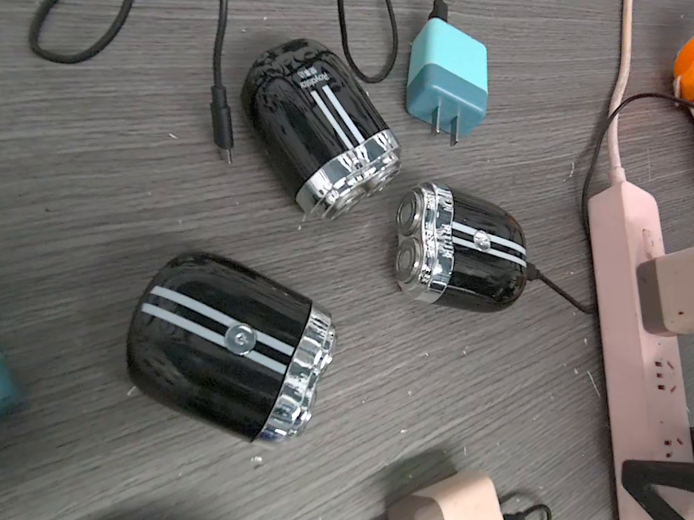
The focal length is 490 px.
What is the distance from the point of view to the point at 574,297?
29.9 centimetres

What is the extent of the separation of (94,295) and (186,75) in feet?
0.333

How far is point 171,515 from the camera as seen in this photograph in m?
0.178

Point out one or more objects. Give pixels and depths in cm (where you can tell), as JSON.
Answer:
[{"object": "small teal adapter", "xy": [447, 78], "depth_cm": 26.6}, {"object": "pink power strip", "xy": [640, 358], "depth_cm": 26.9}, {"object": "black shaver", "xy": [466, 251], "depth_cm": 22.4}, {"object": "thin black cable", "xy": [560, 287]}]

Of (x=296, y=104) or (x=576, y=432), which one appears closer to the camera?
(x=296, y=104)

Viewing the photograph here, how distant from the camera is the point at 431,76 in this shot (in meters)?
0.263

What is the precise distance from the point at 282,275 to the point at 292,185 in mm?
37

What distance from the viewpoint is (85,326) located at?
0.614 feet

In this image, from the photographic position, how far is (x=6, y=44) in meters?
0.207

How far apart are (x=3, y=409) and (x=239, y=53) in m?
0.173

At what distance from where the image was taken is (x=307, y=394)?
17.9cm

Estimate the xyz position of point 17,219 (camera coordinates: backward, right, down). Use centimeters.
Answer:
(-19.0, -11.7, -1.2)

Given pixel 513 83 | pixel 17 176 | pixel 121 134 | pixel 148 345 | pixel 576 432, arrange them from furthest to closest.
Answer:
pixel 513 83 → pixel 576 432 → pixel 121 134 → pixel 17 176 → pixel 148 345

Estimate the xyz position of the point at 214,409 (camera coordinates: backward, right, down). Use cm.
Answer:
(-16.8, -4.4, 4.9)

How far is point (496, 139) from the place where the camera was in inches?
12.18

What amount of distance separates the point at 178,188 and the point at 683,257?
0.870 feet

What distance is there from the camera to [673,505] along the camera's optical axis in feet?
0.749

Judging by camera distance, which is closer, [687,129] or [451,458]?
[451,458]
